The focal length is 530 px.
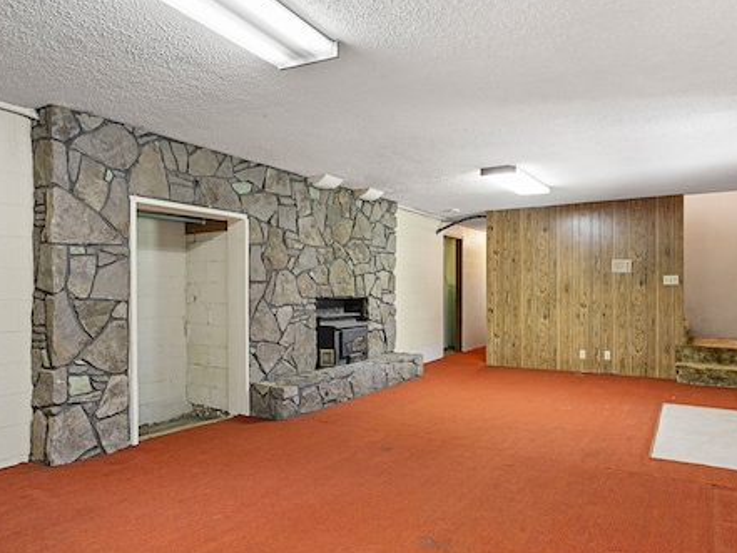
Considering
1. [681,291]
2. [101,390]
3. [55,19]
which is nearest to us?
[55,19]

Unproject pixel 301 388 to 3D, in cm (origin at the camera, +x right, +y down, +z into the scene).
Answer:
(-62, 105, 490)

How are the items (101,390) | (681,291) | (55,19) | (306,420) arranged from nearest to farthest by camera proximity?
(55,19), (101,390), (306,420), (681,291)

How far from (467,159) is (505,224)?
3195mm

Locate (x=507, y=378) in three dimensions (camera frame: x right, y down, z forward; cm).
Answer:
(180, 133, 675)

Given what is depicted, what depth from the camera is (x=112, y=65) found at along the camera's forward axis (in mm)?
2884

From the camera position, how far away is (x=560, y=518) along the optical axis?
264 centimetres

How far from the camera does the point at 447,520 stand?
2646 mm

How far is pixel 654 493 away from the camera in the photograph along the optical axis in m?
2.95

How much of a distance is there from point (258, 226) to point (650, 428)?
12.9 feet

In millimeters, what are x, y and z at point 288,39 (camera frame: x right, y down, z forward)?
(-362, -1074, 2409)

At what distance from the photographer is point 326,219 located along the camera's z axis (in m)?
6.03

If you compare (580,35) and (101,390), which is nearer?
(580,35)

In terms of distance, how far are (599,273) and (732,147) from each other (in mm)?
2958

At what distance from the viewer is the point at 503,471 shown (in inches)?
131

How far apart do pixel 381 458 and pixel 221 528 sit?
4.32 feet

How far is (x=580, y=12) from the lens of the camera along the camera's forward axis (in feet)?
7.44

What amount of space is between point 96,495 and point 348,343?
3408mm

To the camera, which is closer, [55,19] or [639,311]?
[55,19]

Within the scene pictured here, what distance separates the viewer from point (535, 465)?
11.3 ft

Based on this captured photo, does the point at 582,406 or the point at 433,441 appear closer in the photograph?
the point at 433,441

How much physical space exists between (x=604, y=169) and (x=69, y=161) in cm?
465

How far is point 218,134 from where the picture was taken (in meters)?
4.17
